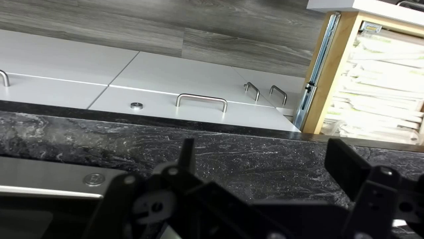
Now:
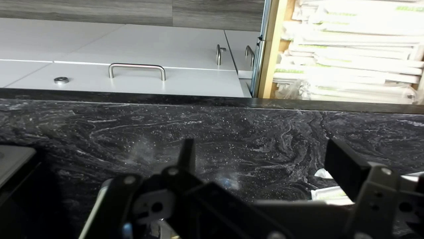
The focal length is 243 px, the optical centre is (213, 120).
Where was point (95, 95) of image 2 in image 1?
[186, 123]
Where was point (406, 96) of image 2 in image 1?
[411, 138]
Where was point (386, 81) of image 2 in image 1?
[398, 125]
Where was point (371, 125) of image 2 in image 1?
[402, 161]
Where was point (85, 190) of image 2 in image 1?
hidden
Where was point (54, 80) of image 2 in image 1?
[131, 105]
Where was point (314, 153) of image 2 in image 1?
hidden
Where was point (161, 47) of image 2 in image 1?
[193, 79]
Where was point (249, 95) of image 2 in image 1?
[299, 131]
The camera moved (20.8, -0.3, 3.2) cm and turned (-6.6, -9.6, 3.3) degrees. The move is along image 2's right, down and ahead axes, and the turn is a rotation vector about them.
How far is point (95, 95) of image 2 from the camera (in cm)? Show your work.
Same point in image 1: (186, 123)
Lens distortion: small
Without the rotation = (186, 123) rotated by (6.6, 9.6, -3.3) degrees = (226, 95)
Parallax in x = 226 - 95 = 131 px
Pixels from centre = 226 - 213 = 13 px
Depth = (focal length * move right - pixels from centre * move ahead) / parallax = (243 * 20.8 - 13 * 3.2) / 131 = (5054.4 - 41.6) / 131 = 5012.8 / 131 = 38.3 cm
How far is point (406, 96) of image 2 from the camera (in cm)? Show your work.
Same point in image 1: (411, 138)
Lens distortion: small
Without the rotation = (411, 138) rotated by (6.6, 9.6, -3.3) degrees = (491, 96)
Parallax in x = 491 - 406 = 85 px
Pixels from centre = 491 - 213 = 278 px
Depth = (focal length * move right - pixels from centre * move ahead) / parallax = (243 * 20.8 - 278 * 3.2) / 85 = (5054.4 - 889.6) / 85 = 4164.8 / 85 = 49.0 cm
